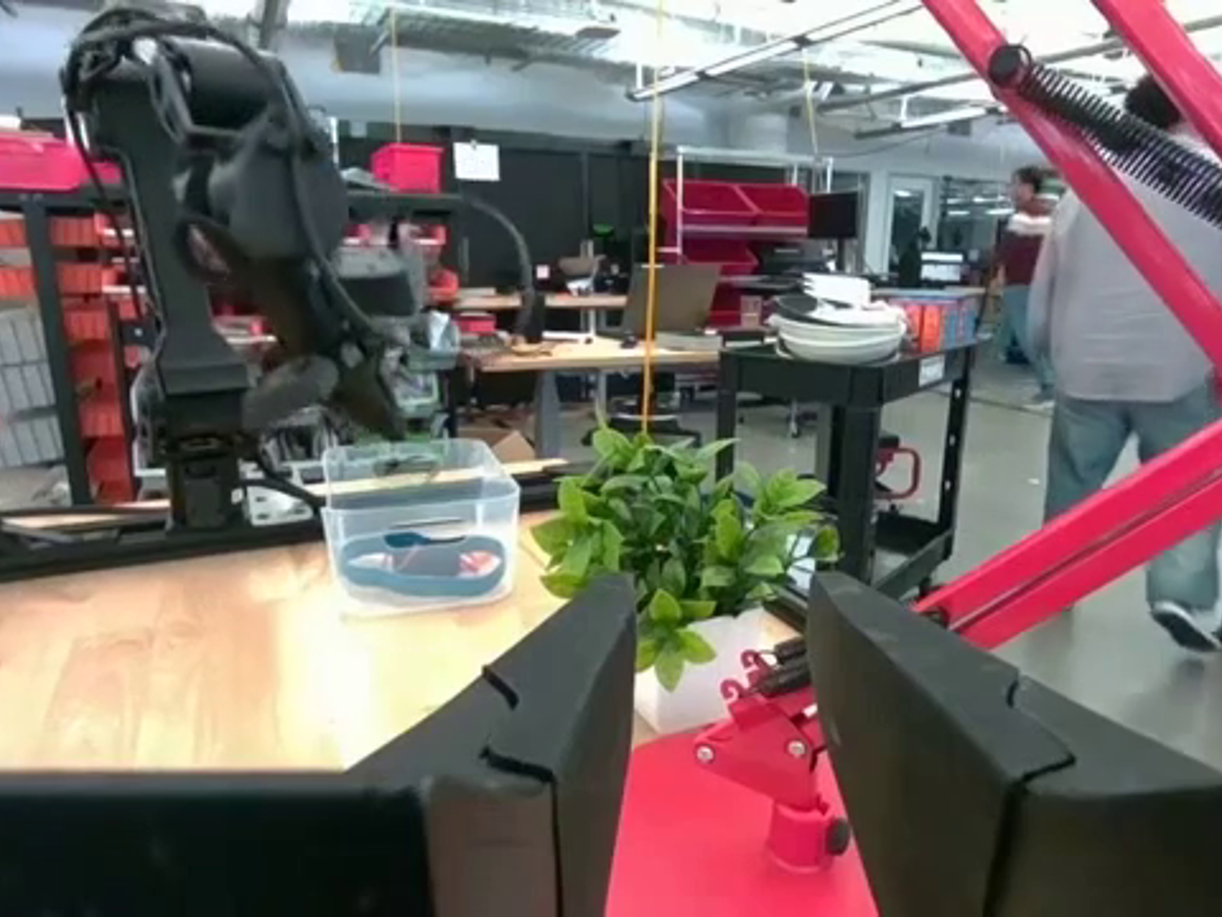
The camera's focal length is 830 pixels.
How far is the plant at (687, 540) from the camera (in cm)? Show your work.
Physical span ≈ 10.1 cm
Edge pixels: (599, 463), (757, 600)
Span in the image = √((757 - 599)² + (600 - 463)²) = 209 px
Distance from the camera = focal length × physical span / span in the image = 830 × 10.1 / 209 = 40.1 cm
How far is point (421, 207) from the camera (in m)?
2.213
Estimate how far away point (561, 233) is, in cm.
456.9
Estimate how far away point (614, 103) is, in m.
5.040
